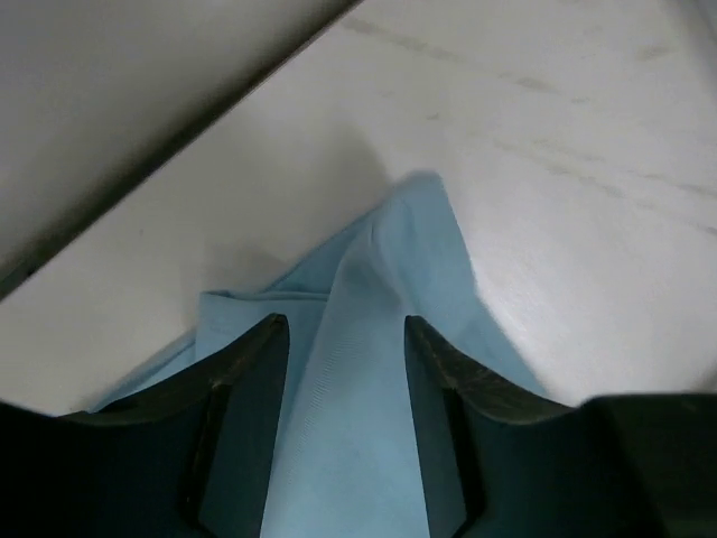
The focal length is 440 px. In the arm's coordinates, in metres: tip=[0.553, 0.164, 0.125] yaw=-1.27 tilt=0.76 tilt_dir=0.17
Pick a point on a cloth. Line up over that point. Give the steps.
Cloth: pixel (347, 473)
Where the gripper would land: (332, 283)
Error right in the image ≈ 0.007 m
Error up in the image ≈ -0.118 m
Image right, in the arm's axes = (cos(yaw), sin(yaw)) = (cos(-1.27), sin(-1.27)) = (0.296, -0.955)
Image up, in the arm's axes = (-sin(yaw), cos(yaw)) = (0.955, 0.296)
Move = error right * image right + error up * image up = 0.007 * (0.296, -0.955) + (-0.118) * (0.955, 0.296) = (-0.111, -0.042) m
Goal = tip + move = (0.553, 0.164) + (-0.111, -0.042) = (0.442, 0.122) m
Length of the move = sqrt((-0.111)^2 + (-0.042)^2) = 0.119 m
Lined up to begin with (within 0.02 m)? 0.119 >= 0.02, so no
